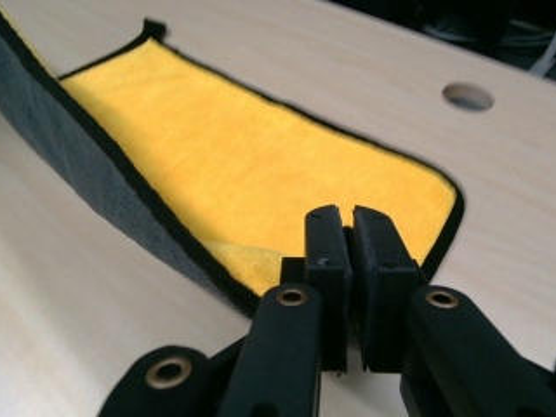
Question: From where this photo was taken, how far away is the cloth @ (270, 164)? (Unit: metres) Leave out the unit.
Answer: 0.300

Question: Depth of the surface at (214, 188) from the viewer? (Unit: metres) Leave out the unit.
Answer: 0.285

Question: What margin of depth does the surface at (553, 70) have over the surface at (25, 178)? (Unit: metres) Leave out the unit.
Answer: 1.347

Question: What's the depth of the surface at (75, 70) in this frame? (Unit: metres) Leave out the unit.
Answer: 0.395

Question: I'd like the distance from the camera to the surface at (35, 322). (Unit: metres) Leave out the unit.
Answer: 0.225

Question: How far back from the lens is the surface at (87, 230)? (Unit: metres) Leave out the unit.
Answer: 0.266

